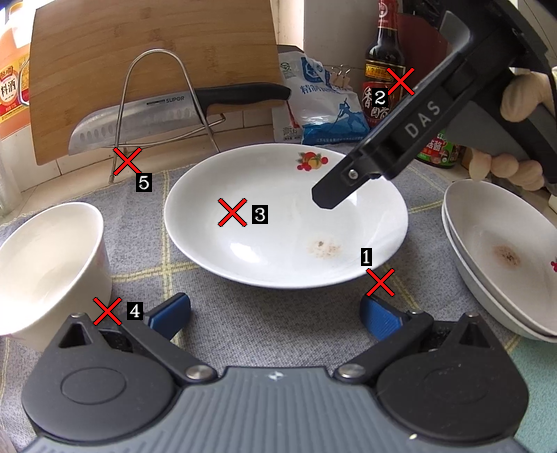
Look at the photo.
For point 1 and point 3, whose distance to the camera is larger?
point 3
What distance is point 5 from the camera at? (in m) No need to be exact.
0.32
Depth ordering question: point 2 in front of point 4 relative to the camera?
no
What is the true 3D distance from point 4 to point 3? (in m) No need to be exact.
0.13
